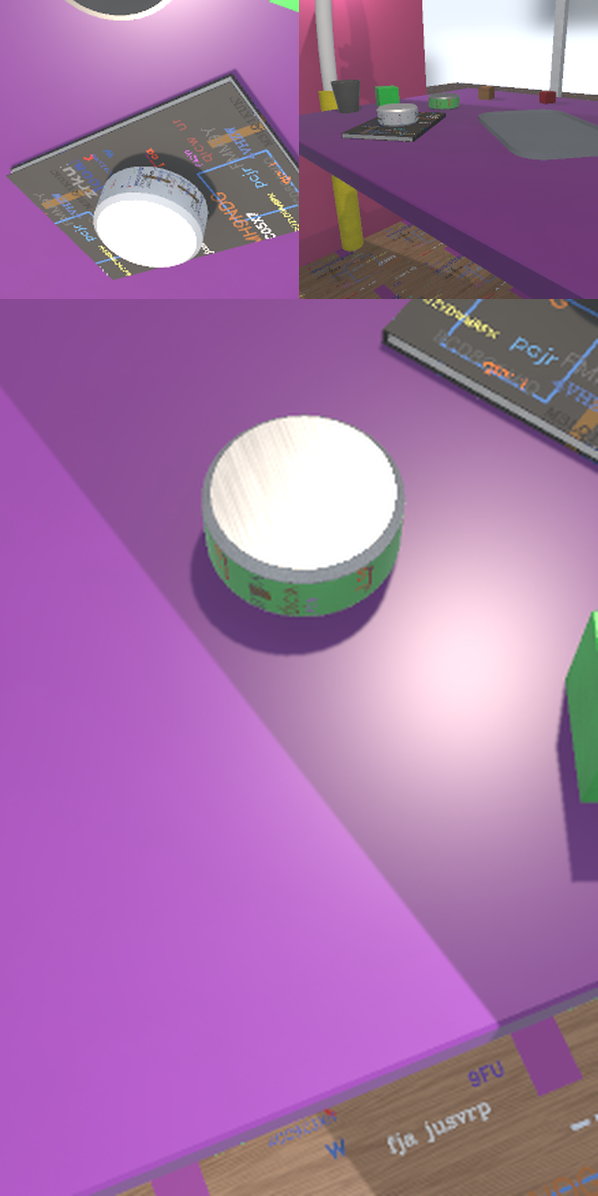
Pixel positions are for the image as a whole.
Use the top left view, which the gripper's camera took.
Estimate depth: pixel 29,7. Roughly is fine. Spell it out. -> four hundred forty-three millimetres
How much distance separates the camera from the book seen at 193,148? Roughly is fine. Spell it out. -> four hundred eighty-seven millimetres
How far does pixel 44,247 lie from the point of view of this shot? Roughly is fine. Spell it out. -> six hundred twenty-eight millimetres
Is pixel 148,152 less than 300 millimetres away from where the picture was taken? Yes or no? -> no
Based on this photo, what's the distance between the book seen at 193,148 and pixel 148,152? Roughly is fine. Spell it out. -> thirty-five millimetres
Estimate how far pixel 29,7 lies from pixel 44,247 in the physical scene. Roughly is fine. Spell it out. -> two hundred sixty-three millimetres
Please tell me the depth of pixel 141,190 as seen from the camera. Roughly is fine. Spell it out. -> four hundred eighty-seven millimetres
